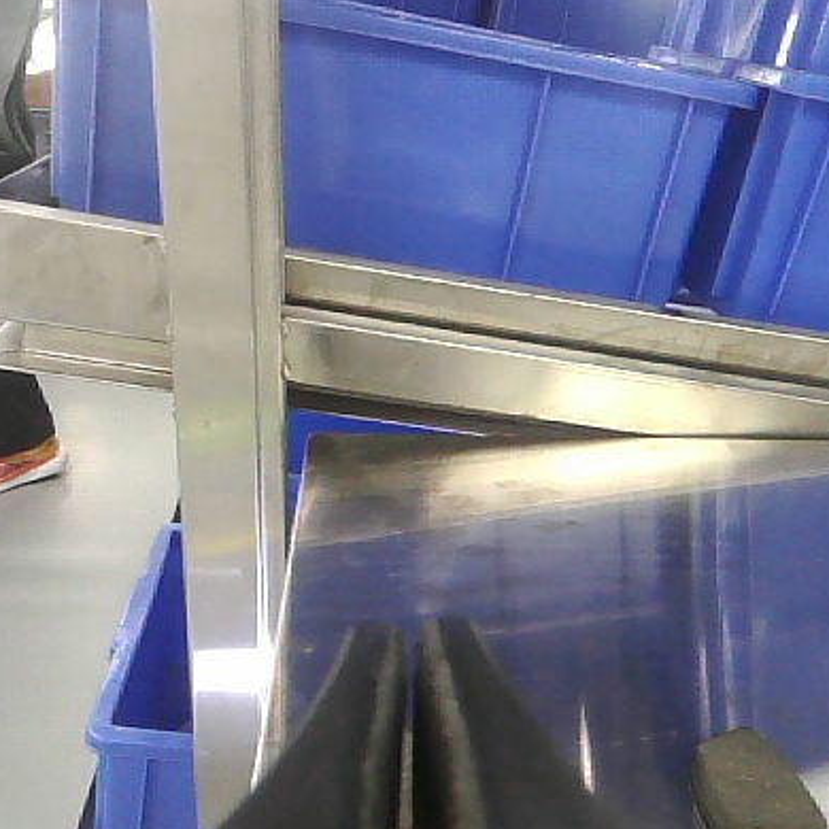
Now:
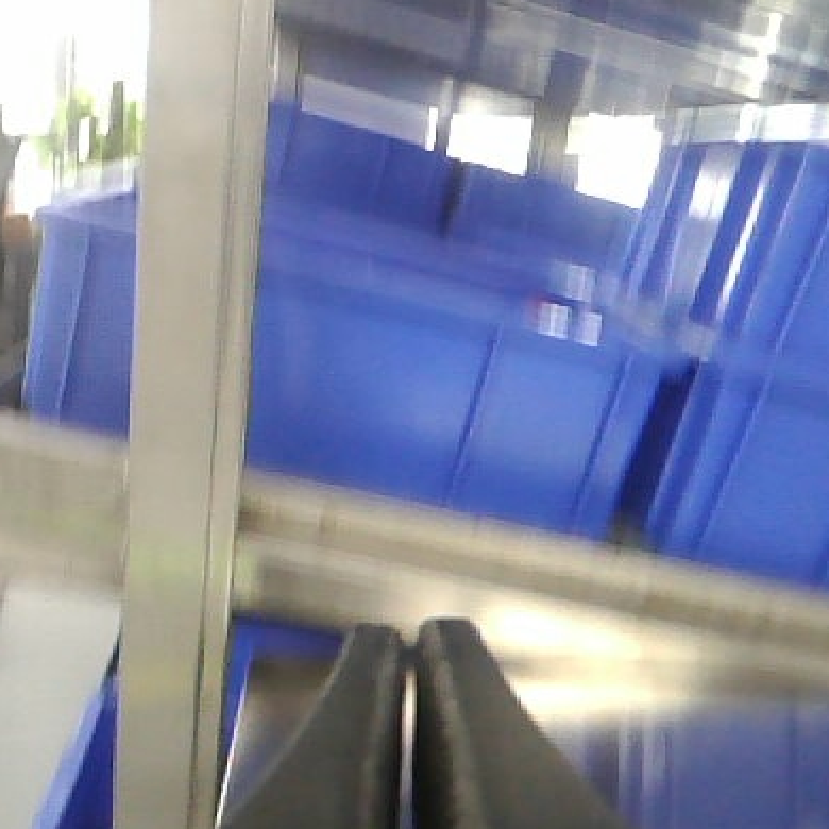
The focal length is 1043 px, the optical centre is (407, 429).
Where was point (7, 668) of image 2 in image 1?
[75, 533]
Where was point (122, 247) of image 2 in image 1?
[136, 10]
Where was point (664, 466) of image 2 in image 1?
[731, 221]
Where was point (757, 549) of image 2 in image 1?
out of view
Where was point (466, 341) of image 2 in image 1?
[513, 84]
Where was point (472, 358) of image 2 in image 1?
[520, 112]
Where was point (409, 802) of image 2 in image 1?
on the gripper
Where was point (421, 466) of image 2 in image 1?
[472, 237]
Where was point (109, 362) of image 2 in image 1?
[135, 142]
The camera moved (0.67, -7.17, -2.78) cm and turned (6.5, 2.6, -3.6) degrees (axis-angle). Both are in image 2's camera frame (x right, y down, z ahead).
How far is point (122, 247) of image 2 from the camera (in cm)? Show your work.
Match in image 1: (136, 10)
Lens distortion: small
Without the rotation = (136, 10) rotated by (-6.5, -2.6, 3.6) degrees = (119, 121)
Parallax in y = 121 − 247 = -126 px
Pixels from centre = 121 − 429 = -308 px
Depth = (focal length × move down − pixels from centre × move ahead) ÷ parallax = (1043 × (-7.17) − (-308) × (-2.78)) ÷ (-126) = (-7478.31 − 856.24) ÷ (-126) = -8334.55 ÷ (-126) = 66.1 cm
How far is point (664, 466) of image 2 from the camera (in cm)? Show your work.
Match in image 1: (731, 221)
Lens distortion: small
Without the rotation = (731, 221) rotated by (-6.5, -2.6, 3.6) degrees = (684, 362)
Parallax in y = 362 − 466 = -104 px
Pixels from centre = 362 − 429 = -67 px
Depth = (focal length × move down − pixels from centre × move ahead) ÷ parallax = (1043 × (-7.17) − (-67) × (-2.78)) ÷ (-104) = (-7478.31 − 186.26) ÷ (-104) = -7664.57 ÷ (-104) = 73.7 cm
